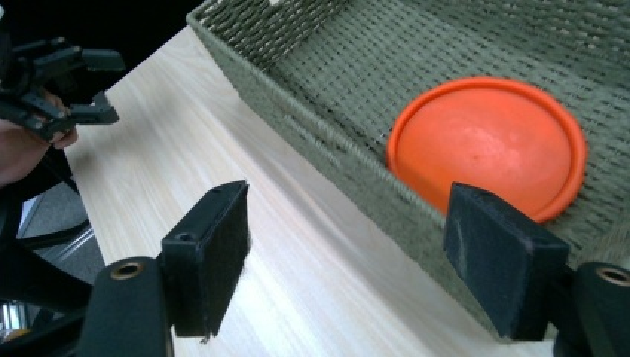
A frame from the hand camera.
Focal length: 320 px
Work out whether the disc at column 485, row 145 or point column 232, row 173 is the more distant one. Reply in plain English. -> Of the two, the disc at column 485, row 145 and point column 232, row 173, the farther is point column 232, row 173.
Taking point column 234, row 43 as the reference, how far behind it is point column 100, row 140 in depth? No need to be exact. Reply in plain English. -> The range offset of point column 100, row 140 beyond point column 234, row 43 is 5 inches.
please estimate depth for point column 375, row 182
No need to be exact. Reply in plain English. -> In camera coordinates, point column 375, row 182 has a depth of 8 inches.
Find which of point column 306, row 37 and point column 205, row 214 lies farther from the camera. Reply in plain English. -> Checking point column 306, row 37 against point column 205, row 214, the farther from the camera turns out to be point column 306, row 37.
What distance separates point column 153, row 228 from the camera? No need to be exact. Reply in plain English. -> The camera is separated from point column 153, row 228 by 15 inches.
